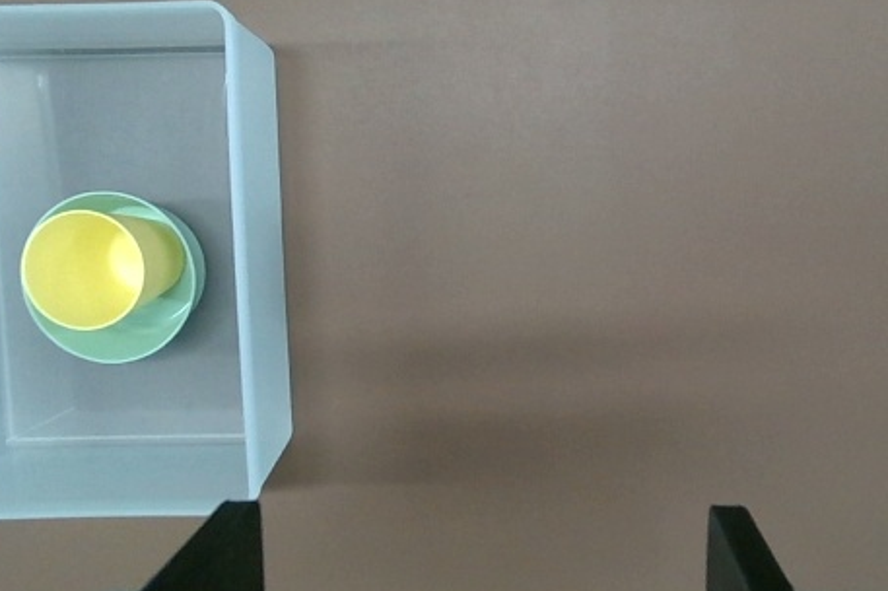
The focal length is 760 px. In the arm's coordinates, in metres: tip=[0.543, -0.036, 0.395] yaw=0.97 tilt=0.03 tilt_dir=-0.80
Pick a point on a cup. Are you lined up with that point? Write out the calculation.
Cup: pixel (86, 267)
Spot straight below the gripper: (526, 252)
Error right in the image: about -0.279 m
Error up in the image: about 0.008 m
Image right, in the arm's axes = (cos(yaw), sin(yaw)) = (cos(0.97), sin(0.97)) = (0.565, 0.825)
Image up, in the arm's axes = (-sin(yaw), cos(yaw)) = (-0.825, 0.565)
Move = error right * image right + error up * image up = -0.279 * (0.565, 0.825) + 0.008 * (-0.825, 0.565) = (-0.164, -0.226) m
Target = tip + move = (0.543, -0.036) + (-0.164, -0.226) = (0.379, -0.262) m
Distance to move = sqrt((-0.164)^2 + (-0.226)^2) = 0.279 m
Lined up (within 0.02 m)? 0.279 >= 0.02, so no
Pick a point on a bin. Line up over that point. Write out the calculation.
Bin: pixel (257, 263)
Spot straight below the gripper: (526, 252)
Error right in the image: about -0.175 m
Error up in the image: about 0.006 m
Image right, in the arm's axes = (cos(yaw), sin(yaw)) = (cos(0.97), sin(0.97)) = (0.565, 0.825)
Image up, in the arm's axes = (-sin(yaw), cos(yaw)) = (-0.825, 0.565)
Move = error right * image right + error up * image up = -0.175 * (0.565, 0.825) + 0.006 * (-0.825, 0.565) = (-0.104, -0.141) m
Target = tip + move = (0.543, -0.036) + (-0.104, -0.141) = (0.439, -0.177) m
Distance to move = sqrt((-0.104)^2 + (-0.141)^2) = 0.175 m
Lined up already (within 0.02 m)? 0.175 >= 0.02, so no
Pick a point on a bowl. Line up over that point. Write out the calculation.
Bowl: pixel (187, 302)
Spot straight below the gripper: (526, 252)
Error right in the image: about -0.239 m
Error up in the image: about -0.026 m
Image right, in the arm's axes = (cos(yaw), sin(yaw)) = (cos(0.97), sin(0.97)) = (0.565, 0.825)
Image up, in the arm's axes = (-sin(yaw), cos(yaw)) = (-0.825, 0.565)
Move = error right * image right + error up * image up = -0.239 * (0.565, 0.825) + (-0.026) * (-0.825, 0.565) = (-0.114, -0.212) m
Target = tip + move = (0.543, -0.036) + (-0.114, -0.212) = (0.429, -0.248) m
Distance to move = sqrt((-0.114)^2 + (-0.212)^2) = 0.241 m
Lined up already (within 0.02 m)? 0.241 >= 0.02, so no
